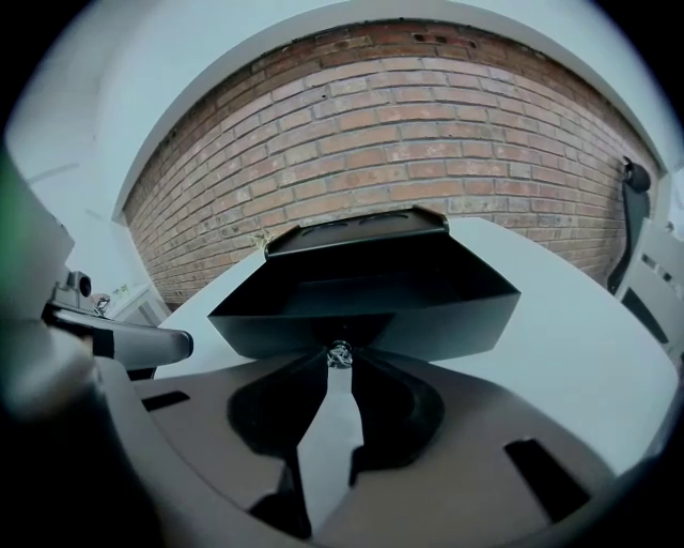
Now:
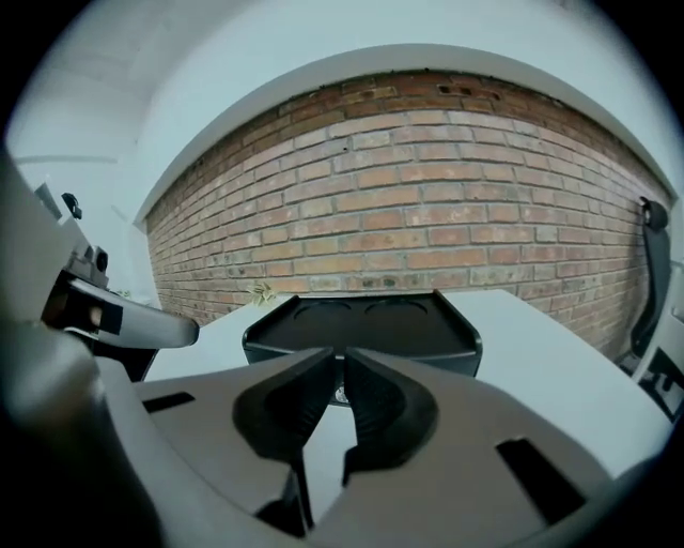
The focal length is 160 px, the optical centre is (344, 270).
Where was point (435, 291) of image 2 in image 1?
[416, 206]
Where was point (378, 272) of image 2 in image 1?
[365, 206]
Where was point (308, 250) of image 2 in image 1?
[298, 195]
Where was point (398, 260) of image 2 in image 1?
[382, 194]
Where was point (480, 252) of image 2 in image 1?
[456, 183]
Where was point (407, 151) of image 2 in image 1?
[384, 95]
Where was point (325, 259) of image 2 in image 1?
[315, 201]
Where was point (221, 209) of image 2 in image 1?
[204, 173]
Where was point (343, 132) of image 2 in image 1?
[320, 81]
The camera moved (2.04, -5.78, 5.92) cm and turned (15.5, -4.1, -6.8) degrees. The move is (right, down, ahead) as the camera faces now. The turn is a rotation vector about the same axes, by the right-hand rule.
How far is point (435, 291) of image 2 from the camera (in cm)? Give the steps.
Match in image 1: (416, 206)
Lens distortion: too large to triangulate
Depth ≈ 21.9 cm
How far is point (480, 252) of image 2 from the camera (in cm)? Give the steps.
Match in image 1: (456, 183)
Lens distortion: too large to triangulate
Depth ≈ 36.1 cm
